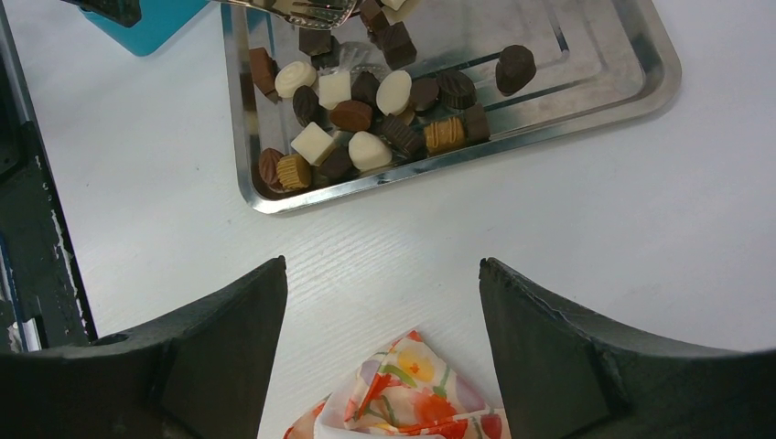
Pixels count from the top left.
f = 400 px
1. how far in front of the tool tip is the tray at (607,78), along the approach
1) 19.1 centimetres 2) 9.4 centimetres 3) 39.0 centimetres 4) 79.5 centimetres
1
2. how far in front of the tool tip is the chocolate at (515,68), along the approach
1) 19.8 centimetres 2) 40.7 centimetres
1
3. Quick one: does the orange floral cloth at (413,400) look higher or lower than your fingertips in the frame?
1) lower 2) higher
1
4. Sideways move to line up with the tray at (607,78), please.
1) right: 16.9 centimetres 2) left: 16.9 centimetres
1
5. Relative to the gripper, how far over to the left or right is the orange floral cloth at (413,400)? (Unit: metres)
right: 0.020 metres
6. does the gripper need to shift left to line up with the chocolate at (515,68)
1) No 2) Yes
1
